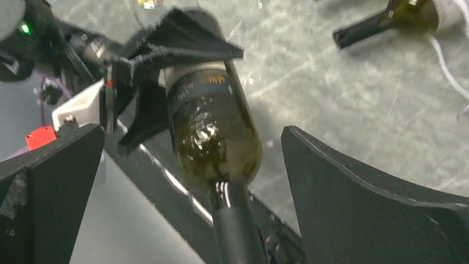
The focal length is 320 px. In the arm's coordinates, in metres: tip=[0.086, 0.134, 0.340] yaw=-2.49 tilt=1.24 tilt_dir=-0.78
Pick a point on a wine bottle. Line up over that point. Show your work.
Wine bottle: pixel (422, 10)
Where the gripper would land: (245, 156)
Offset right in the picture ≈ 0.191 m
Offset up in the picture ≈ 0.193 m
Picture right, in the arm's axes = (cos(yaw), sin(yaw)) = (cos(-2.49), sin(-2.49)) = (-0.795, -0.606)
Picture up, in the arm's axes = (-sin(yaw), cos(yaw)) = (0.606, -0.795)
Move = offset right · picture right + offset up · picture up = 0.191 · (-0.795, -0.606) + 0.193 · (0.606, -0.795) = (-0.035, -0.269) m
Goal = tip + move = (0.086, 0.134) + (-0.035, -0.269) = (0.051, -0.135) m
Length of the move = √((-0.035)² + (-0.269)²) = 0.271 m
Already lined up (within 0.02 m)? 0.271 ≥ 0.02, so no
